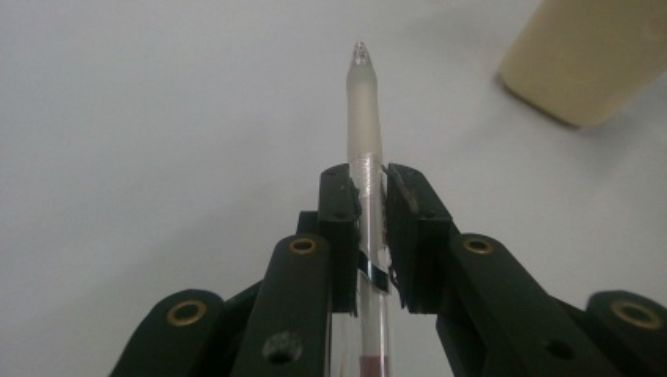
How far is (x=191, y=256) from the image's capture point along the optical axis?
14.3cm

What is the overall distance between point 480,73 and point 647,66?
0.10 m

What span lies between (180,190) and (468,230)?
0.15 m

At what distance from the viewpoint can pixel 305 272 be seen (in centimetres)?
6.5

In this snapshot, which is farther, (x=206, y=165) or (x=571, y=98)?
(x=571, y=98)

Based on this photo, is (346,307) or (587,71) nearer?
(346,307)

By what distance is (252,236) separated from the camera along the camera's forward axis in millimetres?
154

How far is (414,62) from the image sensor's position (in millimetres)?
261

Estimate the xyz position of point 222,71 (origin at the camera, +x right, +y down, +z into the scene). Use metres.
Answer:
(-0.069, -0.073, 0.211)

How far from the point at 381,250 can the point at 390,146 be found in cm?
12.2

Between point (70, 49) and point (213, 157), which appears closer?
point (213, 157)

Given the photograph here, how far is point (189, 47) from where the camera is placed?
21.7cm

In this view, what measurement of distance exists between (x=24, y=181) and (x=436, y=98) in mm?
235

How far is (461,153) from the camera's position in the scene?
0.21 meters

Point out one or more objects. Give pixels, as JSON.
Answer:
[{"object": "clear pen", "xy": [365, 148]}]

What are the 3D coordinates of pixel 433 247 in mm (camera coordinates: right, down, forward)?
(23, 13, 78)

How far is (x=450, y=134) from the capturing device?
8.69 inches

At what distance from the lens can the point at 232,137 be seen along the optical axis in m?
0.18
